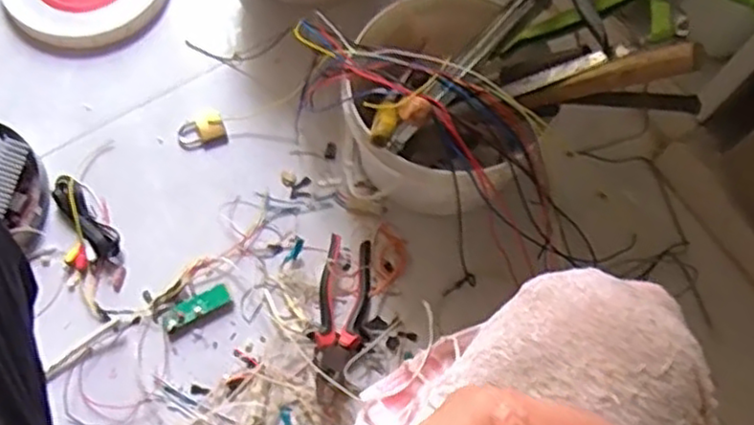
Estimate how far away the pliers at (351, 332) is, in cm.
82.0
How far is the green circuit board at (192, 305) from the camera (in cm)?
83.3
